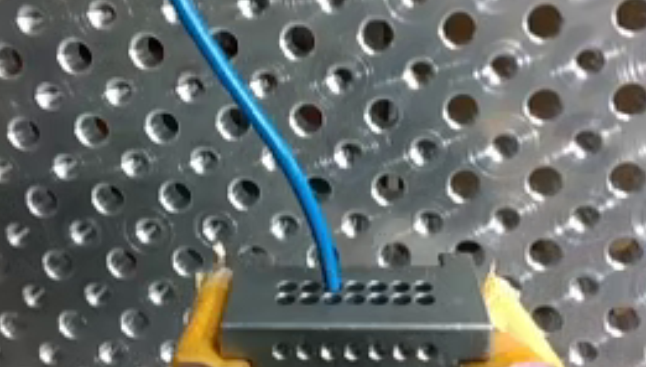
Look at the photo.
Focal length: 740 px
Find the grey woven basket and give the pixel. The camera can't see the grey woven basket from here.
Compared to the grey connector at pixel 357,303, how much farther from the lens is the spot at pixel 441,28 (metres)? The spot at pixel 441,28 sits deeper in the scene than the grey connector at pixel 357,303, by 0.058 m.
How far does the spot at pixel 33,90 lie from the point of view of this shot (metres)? The distance between the lens and the spot at pixel 33,90 is 0.206 m.
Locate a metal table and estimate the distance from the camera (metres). 624,75, 0.178 m
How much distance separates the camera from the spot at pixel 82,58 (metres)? The estimated depth of the spot at pixel 82,58 from the camera is 0.207 m.
